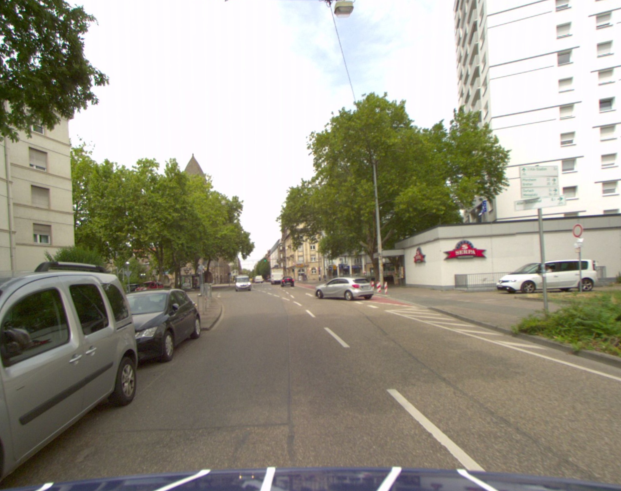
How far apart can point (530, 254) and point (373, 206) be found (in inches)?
451

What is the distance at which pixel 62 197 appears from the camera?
3003 centimetres

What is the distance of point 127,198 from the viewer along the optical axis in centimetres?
3936

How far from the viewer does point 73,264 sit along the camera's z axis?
21.1 meters

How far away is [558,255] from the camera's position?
26262 millimetres

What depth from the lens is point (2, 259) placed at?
64.1 ft

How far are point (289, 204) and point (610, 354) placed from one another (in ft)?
137

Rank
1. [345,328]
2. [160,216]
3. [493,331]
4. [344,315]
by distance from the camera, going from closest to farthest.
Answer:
[493,331] < [345,328] < [344,315] < [160,216]

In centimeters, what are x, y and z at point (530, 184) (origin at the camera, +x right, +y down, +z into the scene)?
(501, -136, 938)

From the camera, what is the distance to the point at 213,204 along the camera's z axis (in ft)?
199

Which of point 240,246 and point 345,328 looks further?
point 240,246

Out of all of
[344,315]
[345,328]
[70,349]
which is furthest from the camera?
[344,315]

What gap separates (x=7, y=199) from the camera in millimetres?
20470

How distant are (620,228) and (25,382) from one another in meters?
32.4

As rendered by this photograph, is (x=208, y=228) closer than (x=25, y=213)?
No

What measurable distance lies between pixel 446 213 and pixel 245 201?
1787 inches

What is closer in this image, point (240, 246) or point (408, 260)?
point (408, 260)

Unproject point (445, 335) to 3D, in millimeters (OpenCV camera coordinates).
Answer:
(3792, 2602, 10828)

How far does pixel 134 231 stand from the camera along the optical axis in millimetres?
40519

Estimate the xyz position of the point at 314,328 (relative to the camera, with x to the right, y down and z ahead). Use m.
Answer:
(0.07, 2.80, 12.35)

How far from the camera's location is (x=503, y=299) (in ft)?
66.9

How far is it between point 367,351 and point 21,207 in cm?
2987

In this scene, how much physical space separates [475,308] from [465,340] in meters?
7.51
